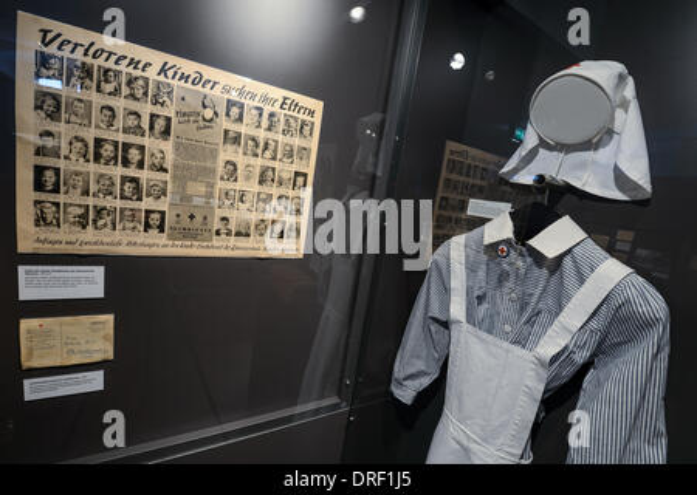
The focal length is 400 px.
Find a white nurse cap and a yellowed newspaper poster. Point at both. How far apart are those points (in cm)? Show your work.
White nurse cap: pixel (597, 139), depth ≈ 77.2 cm
Yellowed newspaper poster: pixel (155, 152), depth ≈ 79.1 cm
Difference across the image ≈ 86.5 cm
Depth difference = 79.1 − 77.2 = 1.9 cm
Distance = √(difference across the image² + depth difference²) = √(86.5² + 1.9²) = 86.5 cm
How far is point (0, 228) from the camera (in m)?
0.69
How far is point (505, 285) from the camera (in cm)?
89.5
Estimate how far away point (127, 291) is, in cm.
81.4
